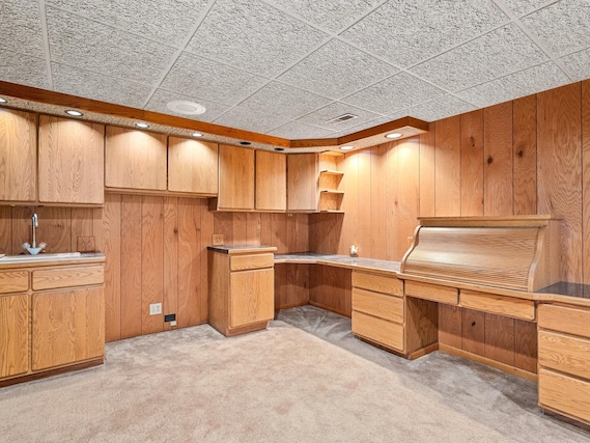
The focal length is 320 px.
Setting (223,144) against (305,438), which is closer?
(305,438)

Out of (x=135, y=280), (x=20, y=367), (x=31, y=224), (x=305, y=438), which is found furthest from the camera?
(x=135, y=280)

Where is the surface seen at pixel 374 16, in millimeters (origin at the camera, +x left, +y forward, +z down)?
(-412, 1657, -1059)

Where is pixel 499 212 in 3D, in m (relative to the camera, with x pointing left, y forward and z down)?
(-1.82, 2.85, -0.08)

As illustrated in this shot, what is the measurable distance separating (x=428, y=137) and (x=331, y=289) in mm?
2424

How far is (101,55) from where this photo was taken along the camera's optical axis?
205 cm

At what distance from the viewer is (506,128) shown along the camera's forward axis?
2.80 m

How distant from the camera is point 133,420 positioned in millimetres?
2078

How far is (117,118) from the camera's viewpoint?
300cm

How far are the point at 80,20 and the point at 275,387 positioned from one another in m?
2.66

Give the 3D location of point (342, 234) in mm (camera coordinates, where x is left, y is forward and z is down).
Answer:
(-667, 4483, 188)

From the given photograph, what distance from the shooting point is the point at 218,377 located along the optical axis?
2.64 meters

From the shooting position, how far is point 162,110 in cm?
306

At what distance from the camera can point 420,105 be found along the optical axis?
2.89 metres

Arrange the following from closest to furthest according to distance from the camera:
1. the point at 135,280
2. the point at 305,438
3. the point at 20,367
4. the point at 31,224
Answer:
the point at 305,438
the point at 20,367
the point at 31,224
the point at 135,280

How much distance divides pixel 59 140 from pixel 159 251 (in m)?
1.47

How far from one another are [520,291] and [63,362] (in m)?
3.54

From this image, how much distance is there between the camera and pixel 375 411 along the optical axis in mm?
2173

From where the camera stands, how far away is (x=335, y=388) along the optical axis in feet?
8.09

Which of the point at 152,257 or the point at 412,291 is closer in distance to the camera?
the point at 412,291

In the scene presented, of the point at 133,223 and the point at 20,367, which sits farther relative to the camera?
the point at 133,223

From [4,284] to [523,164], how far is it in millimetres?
4253

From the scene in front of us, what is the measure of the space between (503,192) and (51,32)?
11.4 feet
